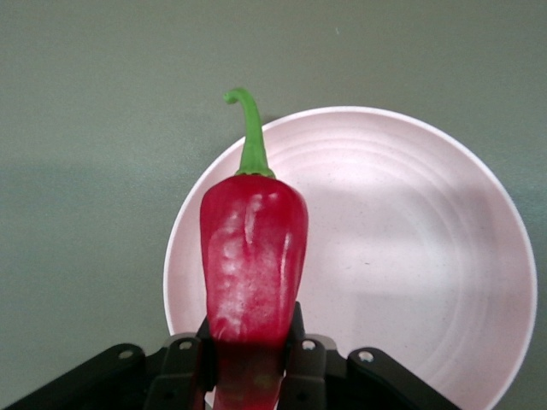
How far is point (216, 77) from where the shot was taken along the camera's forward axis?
0.674 ft

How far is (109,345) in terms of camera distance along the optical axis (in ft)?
0.719

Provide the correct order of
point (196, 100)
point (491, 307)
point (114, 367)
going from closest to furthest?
point (114, 367), point (491, 307), point (196, 100)

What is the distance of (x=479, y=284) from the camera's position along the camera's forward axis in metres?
0.181

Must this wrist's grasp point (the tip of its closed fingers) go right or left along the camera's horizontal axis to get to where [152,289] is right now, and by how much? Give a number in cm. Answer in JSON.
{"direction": "left", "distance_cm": 7.0}

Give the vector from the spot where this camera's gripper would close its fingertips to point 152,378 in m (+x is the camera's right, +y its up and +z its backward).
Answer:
(-0.029, 0.007, 0.058)

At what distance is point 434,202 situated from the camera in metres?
0.185

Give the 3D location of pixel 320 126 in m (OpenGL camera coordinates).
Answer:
(0.024, 0.045, -0.182)

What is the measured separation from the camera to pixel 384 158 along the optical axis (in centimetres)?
18.8

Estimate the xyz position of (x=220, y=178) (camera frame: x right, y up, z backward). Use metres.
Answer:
(-0.031, 0.017, -0.186)

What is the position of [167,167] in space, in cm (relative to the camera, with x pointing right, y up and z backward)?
(-6.9, 2.6, -21.0)

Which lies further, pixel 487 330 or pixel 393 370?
pixel 487 330

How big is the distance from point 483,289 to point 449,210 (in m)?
0.047

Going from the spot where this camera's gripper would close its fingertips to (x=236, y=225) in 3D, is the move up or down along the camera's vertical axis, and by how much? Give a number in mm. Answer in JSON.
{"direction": "up", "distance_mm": 57}

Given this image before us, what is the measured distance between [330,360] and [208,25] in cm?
19.9

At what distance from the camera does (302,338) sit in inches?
4.82

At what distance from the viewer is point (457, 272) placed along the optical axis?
0.185 m

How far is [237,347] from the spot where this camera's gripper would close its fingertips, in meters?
0.054

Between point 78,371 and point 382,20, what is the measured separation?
22.5 cm

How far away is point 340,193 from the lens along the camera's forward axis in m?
0.195

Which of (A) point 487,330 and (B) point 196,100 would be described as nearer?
(A) point 487,330

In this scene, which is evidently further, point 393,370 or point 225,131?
point 225,131

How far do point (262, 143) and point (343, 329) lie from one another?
0.128m

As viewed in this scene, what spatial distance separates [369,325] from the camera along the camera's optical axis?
19.5 centimetres

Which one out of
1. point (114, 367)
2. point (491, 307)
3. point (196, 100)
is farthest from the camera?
point (196, 100)

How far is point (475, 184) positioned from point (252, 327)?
5.40 inches

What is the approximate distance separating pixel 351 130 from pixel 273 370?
0.420 ft
